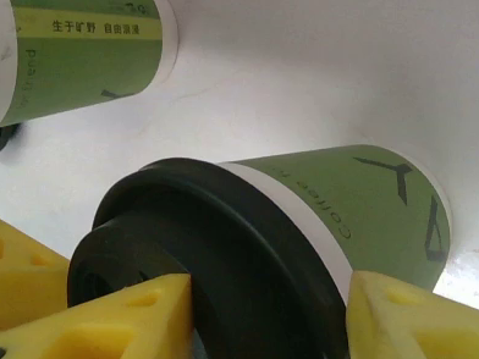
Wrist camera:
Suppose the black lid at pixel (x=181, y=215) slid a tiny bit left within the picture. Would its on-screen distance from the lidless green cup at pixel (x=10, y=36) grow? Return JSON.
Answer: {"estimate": "no"}
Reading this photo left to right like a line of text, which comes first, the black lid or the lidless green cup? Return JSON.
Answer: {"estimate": "the lidless green cup"}
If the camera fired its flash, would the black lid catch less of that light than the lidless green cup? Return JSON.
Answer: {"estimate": "no"}
